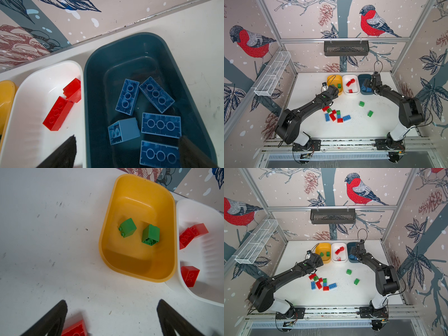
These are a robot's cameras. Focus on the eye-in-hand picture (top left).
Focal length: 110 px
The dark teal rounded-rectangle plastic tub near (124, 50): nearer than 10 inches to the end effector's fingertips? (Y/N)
Y.

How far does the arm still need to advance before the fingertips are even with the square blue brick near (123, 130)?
About 2.6 inches.

